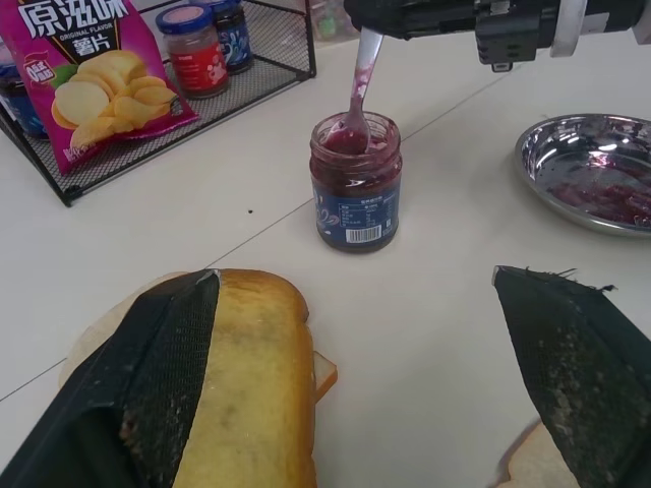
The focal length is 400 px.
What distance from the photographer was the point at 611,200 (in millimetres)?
287

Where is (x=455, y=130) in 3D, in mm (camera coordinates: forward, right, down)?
(376, 122, -108)

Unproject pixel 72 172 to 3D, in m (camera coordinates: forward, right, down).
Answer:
(0.375, -0.234, -0.069)

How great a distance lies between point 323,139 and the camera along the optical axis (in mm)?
238

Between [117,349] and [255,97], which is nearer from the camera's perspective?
[117,349]

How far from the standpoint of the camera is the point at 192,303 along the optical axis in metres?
0.083

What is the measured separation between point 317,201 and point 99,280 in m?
0.165

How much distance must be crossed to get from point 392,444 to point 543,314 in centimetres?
14.2

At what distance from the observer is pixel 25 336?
25.7 cm

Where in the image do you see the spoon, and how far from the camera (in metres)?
(360, 85), 0.229 metres

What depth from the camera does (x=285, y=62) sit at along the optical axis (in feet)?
1.679

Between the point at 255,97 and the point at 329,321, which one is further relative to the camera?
the point at 255,97

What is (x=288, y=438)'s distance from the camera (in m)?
0.172

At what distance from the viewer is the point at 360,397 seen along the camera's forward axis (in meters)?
0.212

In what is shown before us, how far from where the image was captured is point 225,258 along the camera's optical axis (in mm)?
289

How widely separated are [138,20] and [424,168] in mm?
273

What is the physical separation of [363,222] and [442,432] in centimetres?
12.7

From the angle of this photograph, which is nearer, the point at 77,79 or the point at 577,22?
the point at 577,22
